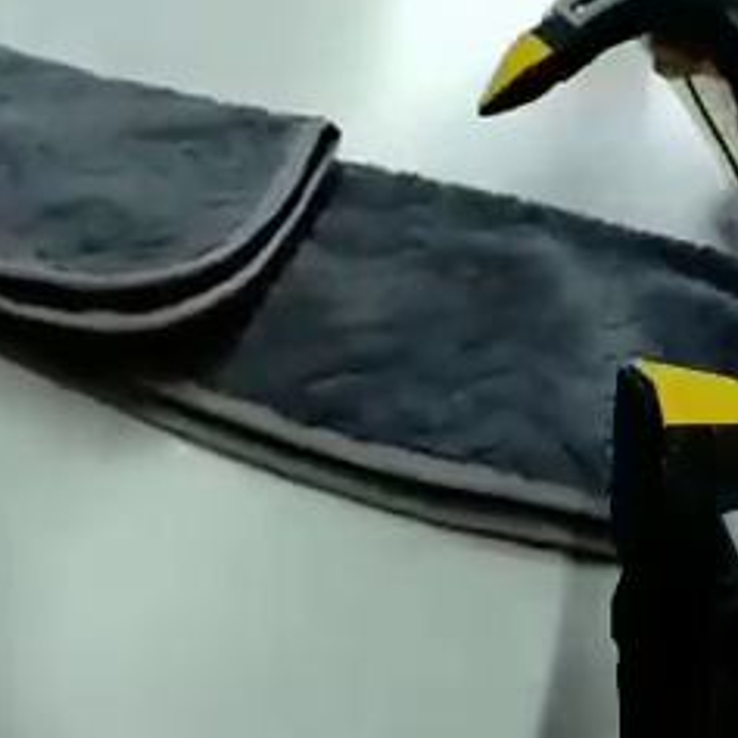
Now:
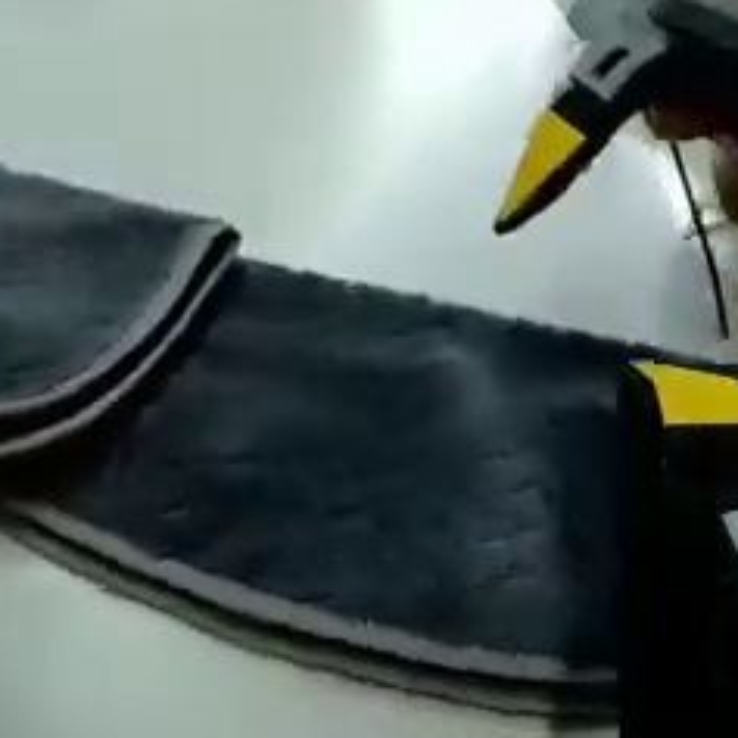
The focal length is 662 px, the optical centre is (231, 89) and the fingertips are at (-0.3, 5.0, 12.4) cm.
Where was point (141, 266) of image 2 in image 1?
[254, 157]
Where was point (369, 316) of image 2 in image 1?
[463, 211]
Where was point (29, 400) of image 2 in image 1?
[170, 269]
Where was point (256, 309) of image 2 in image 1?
[359, 203]
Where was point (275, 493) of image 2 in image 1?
[413, 361]
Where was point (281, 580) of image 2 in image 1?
[430, 441]
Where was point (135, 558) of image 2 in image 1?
[285, 429]
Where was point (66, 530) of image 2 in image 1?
[211, 404]
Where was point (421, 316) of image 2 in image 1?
[511, 213]
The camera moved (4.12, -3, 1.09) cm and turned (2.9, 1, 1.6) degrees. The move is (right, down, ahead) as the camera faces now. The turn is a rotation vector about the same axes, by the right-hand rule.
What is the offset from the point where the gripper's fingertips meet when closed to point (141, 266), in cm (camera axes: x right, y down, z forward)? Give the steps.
Same point in image 1: (254, 157)
Lens distortion: small
With the camera's turn undone = (254, 157) rotated by (-2.9, -1, -1.6) degrees = (245, 191)
Shift in x = 245 - 141 = 104 px
Pixels from centre = 245 - 231 = 14 px
Depth = (focal length * move right - pixels from centre * move ahead) / shift = (662 * 4.12 - 14 * 1.09) / 104 = (2727.44 - 15.26) / 104 = 2712.18 / 104 = 26.1 cm
Right of the camera ≈ -3.7 cm
Down from the camera ≈ 7.2 cm
Offset = (right, down, depth) - fingertips = (-3.7, 7.2, 26.1) - (-0.3, 5.0, 12.4) = (-3.4, 2.2, 13.7) cm
If I closed now, would that point be between the fingertips? no
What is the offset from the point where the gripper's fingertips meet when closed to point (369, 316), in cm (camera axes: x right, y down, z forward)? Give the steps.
Same point in image 1: (463, 211)
Lens distortion: too large to triangulate
Estimated depth ≈ 26.4 cm
Right of the camera ≈ 5.8 cm
Down from the camera ≈ 9.6 cm
Offset = (right, down, depth) - fingertips = (5.8, 9.6, 26.4) - (-0.3, 5.0, 12.4) = (6.1, 4.6, 14.0) cm
If I closed now, would that point be between the fingertips? no
